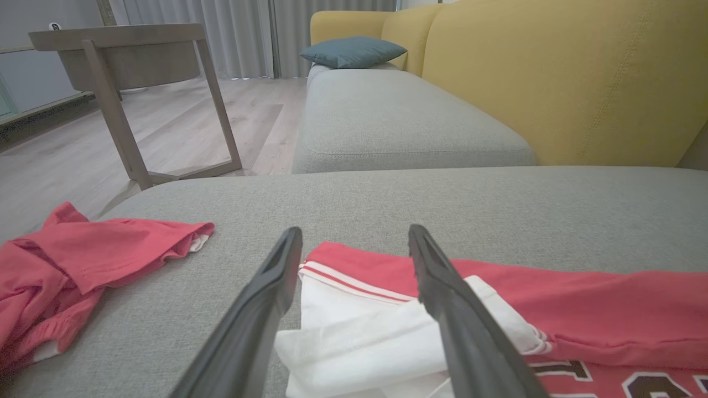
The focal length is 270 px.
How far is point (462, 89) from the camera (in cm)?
104.1
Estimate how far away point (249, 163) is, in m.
1.314
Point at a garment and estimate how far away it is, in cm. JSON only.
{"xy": [79, 257], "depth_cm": 20.7}
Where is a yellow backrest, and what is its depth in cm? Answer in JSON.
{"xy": [583, 69], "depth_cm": 53.3}
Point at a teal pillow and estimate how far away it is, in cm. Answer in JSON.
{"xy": [357, 51], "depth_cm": 151.1}
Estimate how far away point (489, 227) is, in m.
0.278
